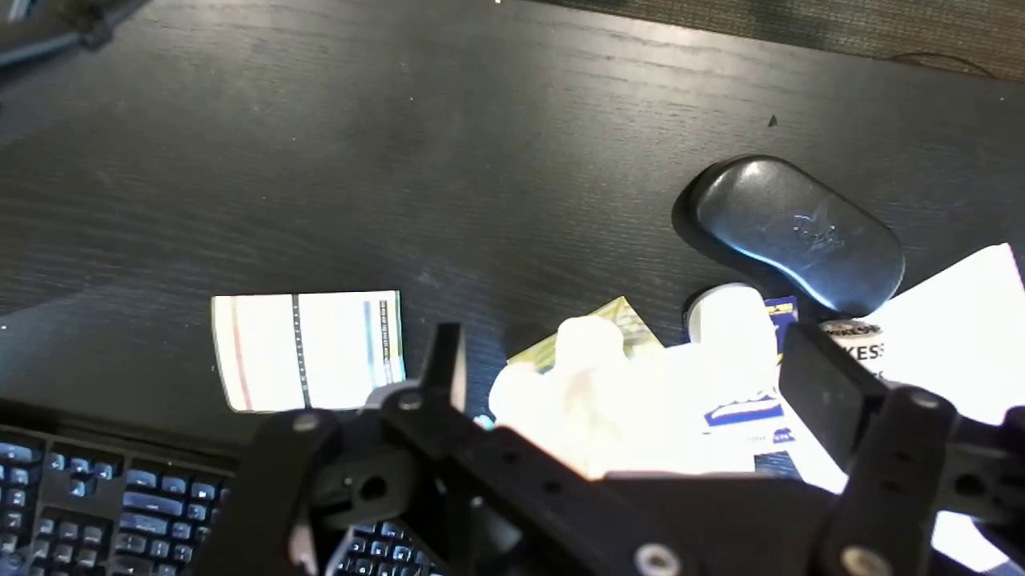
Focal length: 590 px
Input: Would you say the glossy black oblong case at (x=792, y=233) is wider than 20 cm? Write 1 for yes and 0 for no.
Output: 0
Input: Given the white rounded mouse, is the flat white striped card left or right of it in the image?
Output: Left
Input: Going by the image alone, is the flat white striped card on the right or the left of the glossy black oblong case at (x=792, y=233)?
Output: Left
